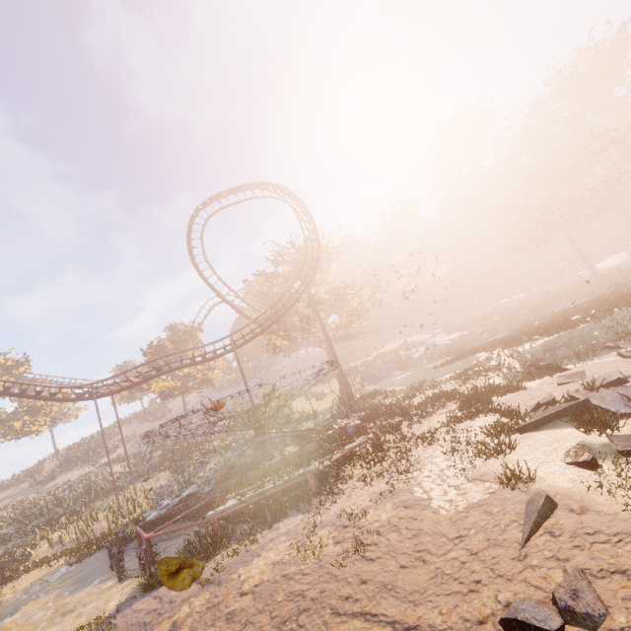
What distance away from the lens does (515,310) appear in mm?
50500

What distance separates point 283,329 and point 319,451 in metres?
22.7

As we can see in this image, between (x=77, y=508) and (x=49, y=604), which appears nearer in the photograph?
(x=49, y=604)

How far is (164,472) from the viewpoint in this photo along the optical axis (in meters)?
31.7

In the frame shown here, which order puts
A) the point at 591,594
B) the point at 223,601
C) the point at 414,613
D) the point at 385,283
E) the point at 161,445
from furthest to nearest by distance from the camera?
the point at 385,283, the point at 161,445, the point at 223,601, the point at 414,613, the point at 591,594

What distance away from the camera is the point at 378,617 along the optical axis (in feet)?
15.0

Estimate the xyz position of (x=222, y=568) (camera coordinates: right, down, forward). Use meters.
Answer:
(-2.24, 6.08, 7.58)

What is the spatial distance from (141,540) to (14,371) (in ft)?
156

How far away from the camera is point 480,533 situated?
559 centimetres

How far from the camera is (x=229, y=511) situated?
384 inches

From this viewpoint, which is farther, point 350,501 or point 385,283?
point 385,283

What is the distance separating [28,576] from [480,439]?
23039mm

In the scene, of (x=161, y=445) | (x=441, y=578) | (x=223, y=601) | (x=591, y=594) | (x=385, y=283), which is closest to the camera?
(x=591, y=594)

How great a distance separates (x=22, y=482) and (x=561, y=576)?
6864cm

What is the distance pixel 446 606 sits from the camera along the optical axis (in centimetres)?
438

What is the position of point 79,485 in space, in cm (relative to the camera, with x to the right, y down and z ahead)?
(-2874, 2070, 3841)

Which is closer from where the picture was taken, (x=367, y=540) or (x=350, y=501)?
(x=367, y=540)

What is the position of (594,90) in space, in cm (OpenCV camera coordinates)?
(4334, -3506, 4909)

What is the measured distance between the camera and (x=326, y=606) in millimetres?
4980

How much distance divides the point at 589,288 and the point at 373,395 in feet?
116

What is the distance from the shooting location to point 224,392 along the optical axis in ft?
225

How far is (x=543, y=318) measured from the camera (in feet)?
101

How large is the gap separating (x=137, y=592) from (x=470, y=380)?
56.7 feet
